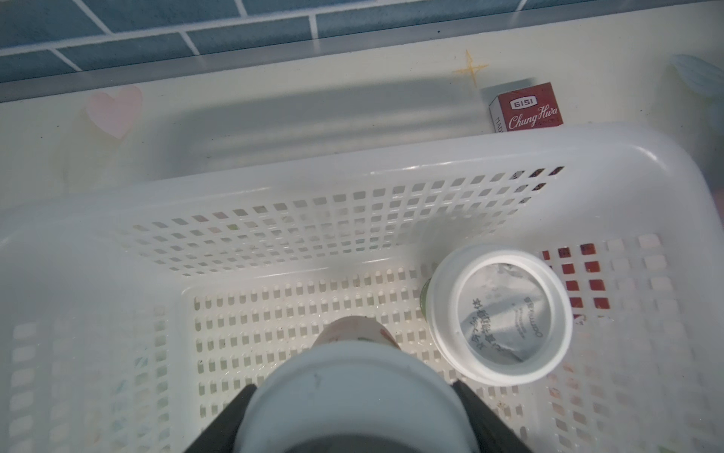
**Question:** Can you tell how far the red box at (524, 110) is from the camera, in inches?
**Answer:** About 8.6 in.

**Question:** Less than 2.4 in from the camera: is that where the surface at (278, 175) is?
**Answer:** No.

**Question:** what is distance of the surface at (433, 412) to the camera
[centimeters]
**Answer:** I'd estimate 6.4 cm.

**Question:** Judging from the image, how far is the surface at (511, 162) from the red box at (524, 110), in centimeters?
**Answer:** Just about 13.4 cm.

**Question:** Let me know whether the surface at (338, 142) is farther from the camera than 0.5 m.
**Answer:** No.

